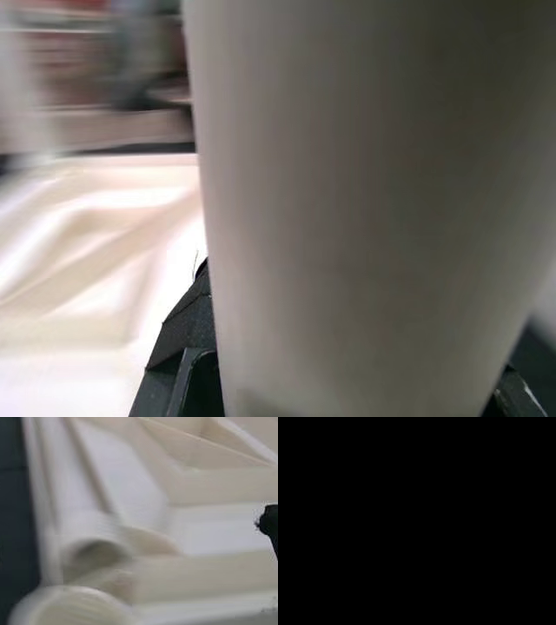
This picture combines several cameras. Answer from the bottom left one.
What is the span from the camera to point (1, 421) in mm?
535

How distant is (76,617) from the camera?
20.8cm

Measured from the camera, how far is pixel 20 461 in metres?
0.44

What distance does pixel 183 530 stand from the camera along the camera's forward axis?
342mm

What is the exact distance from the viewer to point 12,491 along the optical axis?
389mm

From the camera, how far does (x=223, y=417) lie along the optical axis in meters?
0.56

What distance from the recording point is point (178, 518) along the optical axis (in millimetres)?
358
